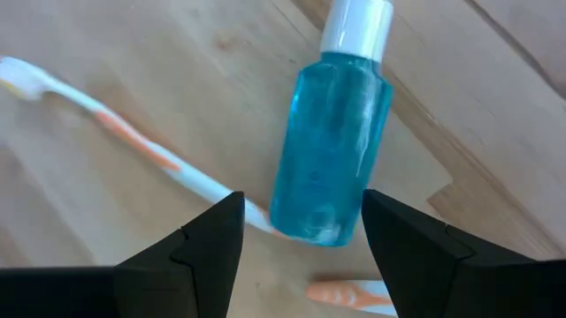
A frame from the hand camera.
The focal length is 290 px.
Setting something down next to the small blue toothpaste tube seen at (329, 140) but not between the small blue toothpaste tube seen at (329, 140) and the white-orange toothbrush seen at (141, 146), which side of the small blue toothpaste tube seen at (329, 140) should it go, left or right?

Right

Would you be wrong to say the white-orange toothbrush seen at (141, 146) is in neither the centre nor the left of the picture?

Yes

